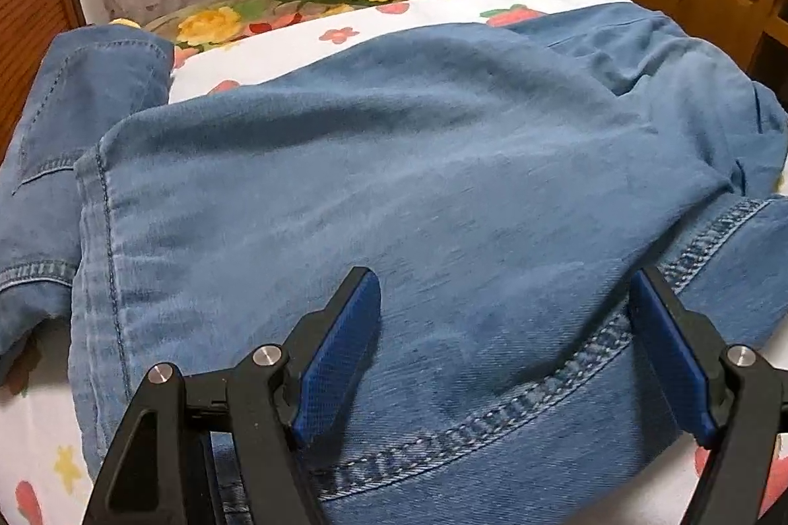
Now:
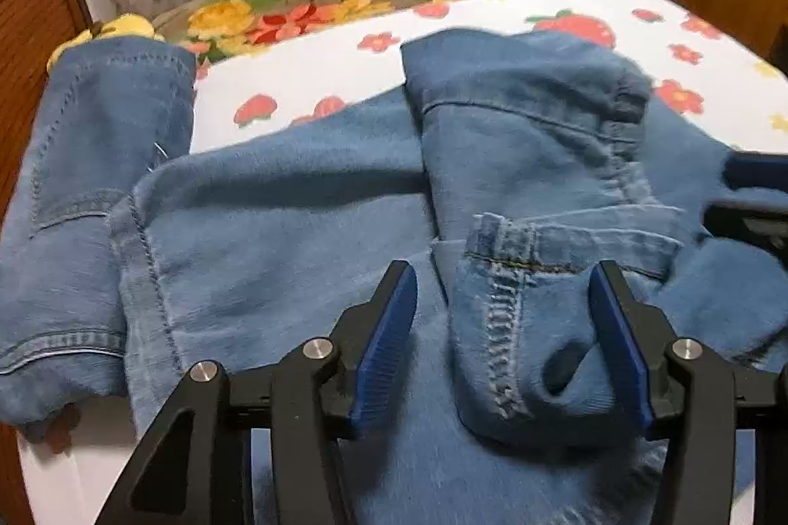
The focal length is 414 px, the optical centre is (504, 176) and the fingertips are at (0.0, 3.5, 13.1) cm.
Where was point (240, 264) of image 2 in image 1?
[187, 203]
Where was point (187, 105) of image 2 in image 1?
[163, 88]
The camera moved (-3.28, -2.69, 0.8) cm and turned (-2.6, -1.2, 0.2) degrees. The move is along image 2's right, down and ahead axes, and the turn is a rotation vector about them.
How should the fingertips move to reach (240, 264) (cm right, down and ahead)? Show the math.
In image 1: (187, 203)
Lens distortion: too large to triangulate
Depth by eye ≈ 12.8 cm
Right of the camera ≈ -9.8 cm
Down from the camera ≈ 3.2 cm
Offset = (right, down, depth) - fingertips = (-9.8, 3.2, 12.8) - (0.0, 3.5, 13.1) = (-9.8, -0.3, -0.3) cm
Would the fingertips close on that exact spot? no
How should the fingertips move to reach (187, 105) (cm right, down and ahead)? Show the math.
In image 1: (163, 88)
Lens distortion: too large to triangulate
Depth by eye ≈ 21.8 cm
Right of the camera ≈ -21.7 cm
Down from the camera ≈ -4.9 cm
Offset = (right, down, depth) - fingertips = (-21.7, -4.9, 21.8) - (0.0, 3.5, 13.1) = (-21.7, -8.4, 8.7) cm
Would the fingertips close on that exact spot? no
